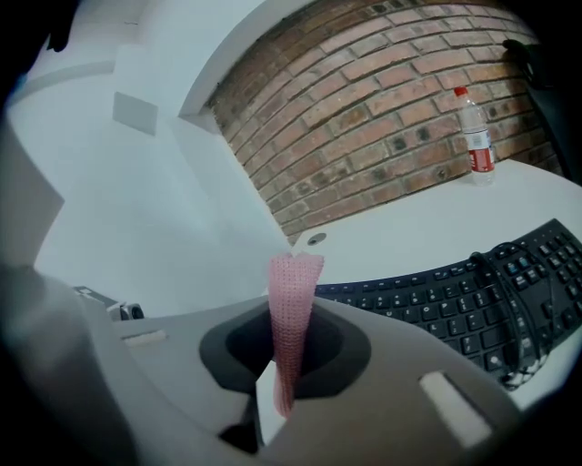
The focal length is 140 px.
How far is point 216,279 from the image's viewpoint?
434mm

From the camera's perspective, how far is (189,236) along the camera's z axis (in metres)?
0.439

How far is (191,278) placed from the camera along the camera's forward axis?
0.399 meters

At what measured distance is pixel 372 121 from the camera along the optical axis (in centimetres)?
28.1

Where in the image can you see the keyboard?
(455,305)

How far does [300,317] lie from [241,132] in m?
0.599

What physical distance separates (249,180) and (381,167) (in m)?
0.476

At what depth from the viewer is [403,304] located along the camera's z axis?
0.111m

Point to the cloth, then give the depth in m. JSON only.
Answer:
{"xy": [291, 310], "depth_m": 0.071}

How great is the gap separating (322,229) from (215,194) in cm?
39.0

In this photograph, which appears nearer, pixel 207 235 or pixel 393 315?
pixel 393 315

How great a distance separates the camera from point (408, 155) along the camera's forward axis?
0.279m

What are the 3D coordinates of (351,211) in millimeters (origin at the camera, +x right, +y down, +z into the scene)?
(201, -55, 431)

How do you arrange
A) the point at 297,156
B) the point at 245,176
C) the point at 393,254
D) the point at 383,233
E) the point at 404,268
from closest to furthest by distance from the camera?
the point at 404,268
the point at 393,254
the point at 383,233
the point at 297,156
the point at 245,176

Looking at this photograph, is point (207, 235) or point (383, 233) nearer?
point (383, 233)

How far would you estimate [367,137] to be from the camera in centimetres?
30.8

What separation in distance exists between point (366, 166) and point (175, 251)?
0.667m

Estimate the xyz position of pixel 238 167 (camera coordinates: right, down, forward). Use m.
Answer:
(-0.214, -0.249, 0.520)

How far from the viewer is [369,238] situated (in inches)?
11.23
